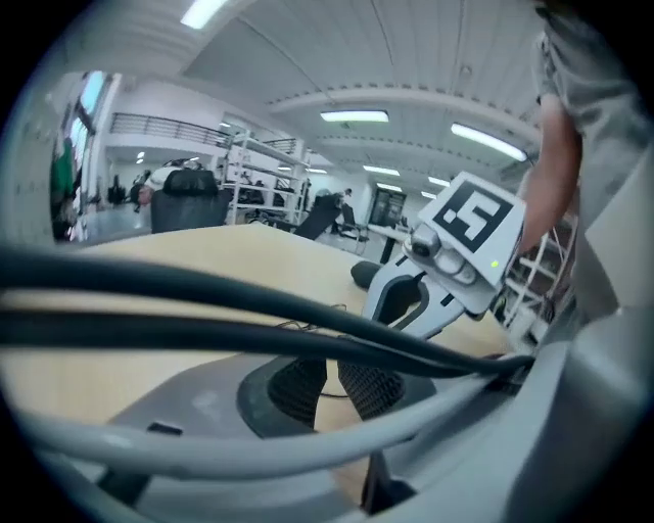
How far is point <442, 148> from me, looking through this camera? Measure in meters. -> Looks like 2.495 meters.
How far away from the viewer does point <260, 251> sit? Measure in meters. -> Roughly 0.414 meters from the viewpoint.
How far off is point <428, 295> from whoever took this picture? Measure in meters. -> Depth: 0.129 meters.
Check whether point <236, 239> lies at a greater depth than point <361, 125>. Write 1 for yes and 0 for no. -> 0
